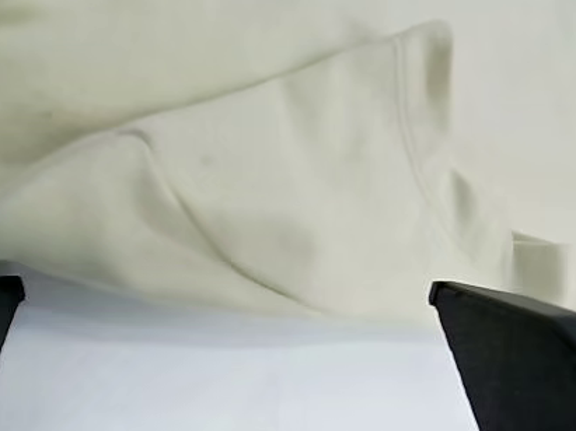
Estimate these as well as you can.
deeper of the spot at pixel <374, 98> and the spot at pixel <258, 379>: the spot at pixel <374, 98>
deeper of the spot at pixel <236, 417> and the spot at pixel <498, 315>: the spot at pixel <236, 417>
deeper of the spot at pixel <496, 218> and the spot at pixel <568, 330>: the spot at pixel <496, 218>
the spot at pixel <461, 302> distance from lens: 9.1 centimetres
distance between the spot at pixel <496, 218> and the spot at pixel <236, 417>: 12.6 centimetres
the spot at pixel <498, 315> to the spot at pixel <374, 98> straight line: 10.0 centimetres
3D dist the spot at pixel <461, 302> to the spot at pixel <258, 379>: 7.3 centimetres
